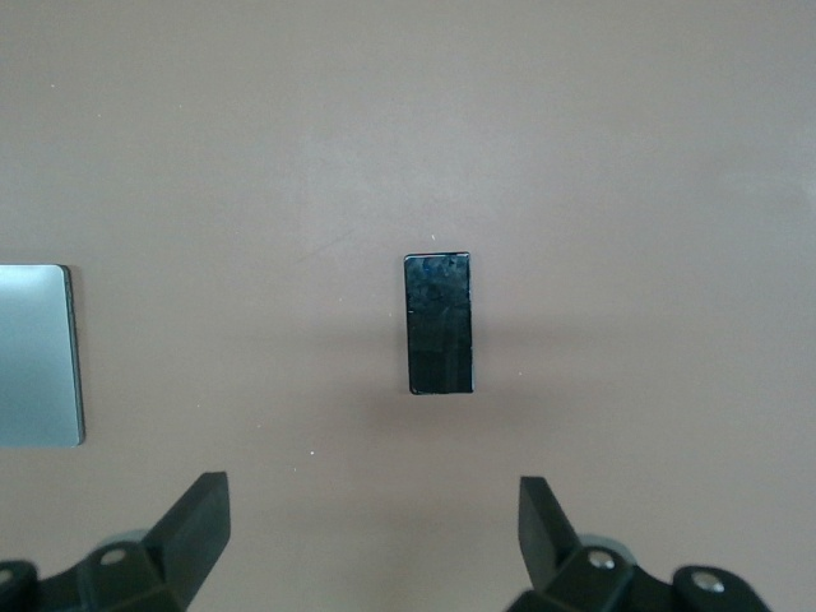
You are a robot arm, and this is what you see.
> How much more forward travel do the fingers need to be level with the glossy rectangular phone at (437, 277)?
15.0 inches
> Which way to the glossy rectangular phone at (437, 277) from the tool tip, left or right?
Right
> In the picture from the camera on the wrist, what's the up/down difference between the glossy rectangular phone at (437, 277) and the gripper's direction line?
1.9 inches up
